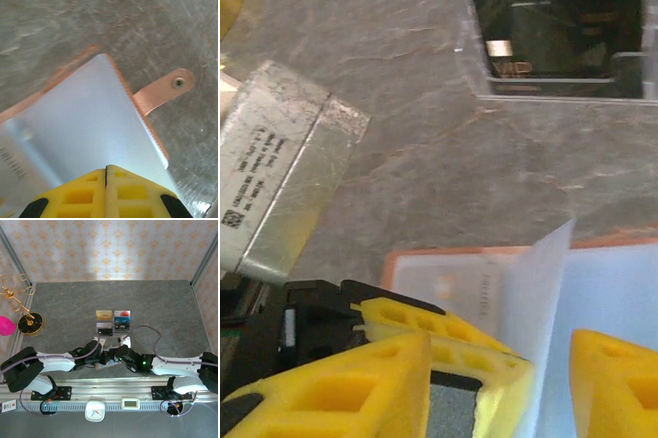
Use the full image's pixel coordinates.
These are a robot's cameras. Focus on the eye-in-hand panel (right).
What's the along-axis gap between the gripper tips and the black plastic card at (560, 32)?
Approx. 143 mm.
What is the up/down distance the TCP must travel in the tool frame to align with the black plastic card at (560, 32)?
Target offset 54 mm up.
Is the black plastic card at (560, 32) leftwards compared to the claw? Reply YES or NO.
NO
